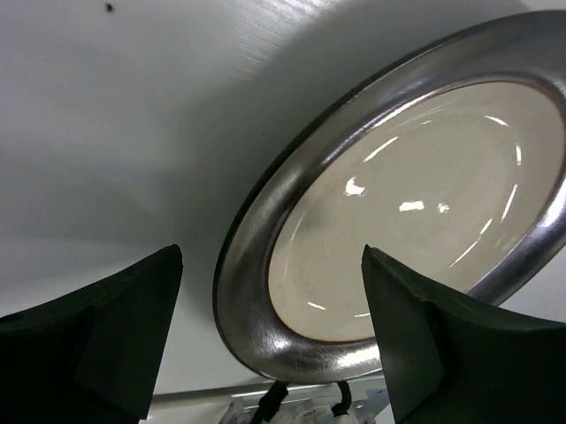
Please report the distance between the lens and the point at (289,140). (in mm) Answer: about 136 millimetres
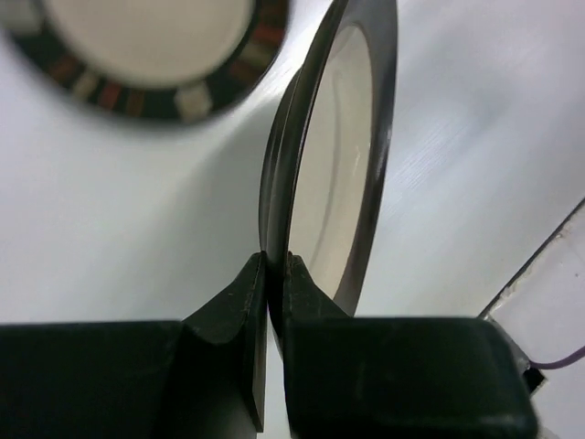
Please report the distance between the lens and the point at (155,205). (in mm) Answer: about 313 millimetres
